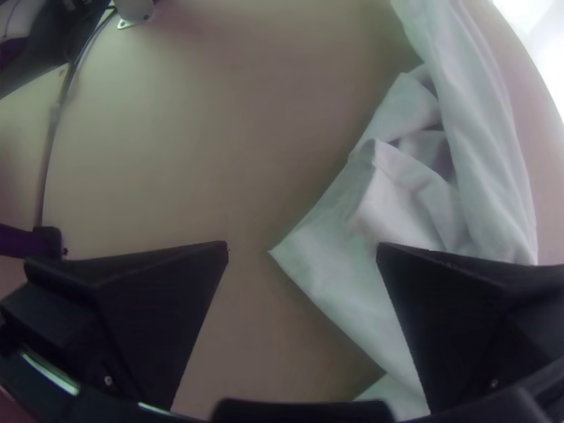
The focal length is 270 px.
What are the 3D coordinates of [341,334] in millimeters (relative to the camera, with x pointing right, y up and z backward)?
(45, -99, -196)

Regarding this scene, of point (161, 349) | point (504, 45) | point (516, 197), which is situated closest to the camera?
point (161, 349)

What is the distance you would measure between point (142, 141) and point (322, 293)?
0.21m

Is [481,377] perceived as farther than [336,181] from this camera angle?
No

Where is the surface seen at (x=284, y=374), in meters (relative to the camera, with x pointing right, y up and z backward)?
(-0.001, -0.133, -0.189)

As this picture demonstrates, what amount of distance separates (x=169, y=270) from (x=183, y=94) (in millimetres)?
219

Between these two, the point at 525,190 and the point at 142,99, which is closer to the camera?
the point at 525,190

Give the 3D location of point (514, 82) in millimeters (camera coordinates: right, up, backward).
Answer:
(350, 184, -256)

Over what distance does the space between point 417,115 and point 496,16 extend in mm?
441

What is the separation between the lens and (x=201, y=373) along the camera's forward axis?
18.7 centimetres

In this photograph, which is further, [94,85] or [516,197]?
[94,85]

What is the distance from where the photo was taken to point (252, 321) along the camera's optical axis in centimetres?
19.8

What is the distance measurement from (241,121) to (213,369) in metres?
0.22

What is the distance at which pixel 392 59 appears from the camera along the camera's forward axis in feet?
0.82

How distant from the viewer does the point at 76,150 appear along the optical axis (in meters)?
0.22

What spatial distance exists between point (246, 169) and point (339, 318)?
0.14 meters

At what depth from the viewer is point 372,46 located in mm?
253

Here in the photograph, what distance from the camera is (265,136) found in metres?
0.23

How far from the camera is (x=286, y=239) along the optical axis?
20.6 centimetres

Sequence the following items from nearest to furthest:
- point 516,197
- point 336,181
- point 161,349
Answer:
point 161,349 < point 516,197 < point 336,181

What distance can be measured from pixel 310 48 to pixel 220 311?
0.881 feet

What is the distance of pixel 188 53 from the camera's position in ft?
0.81

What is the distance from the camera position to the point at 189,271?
0.09 metres
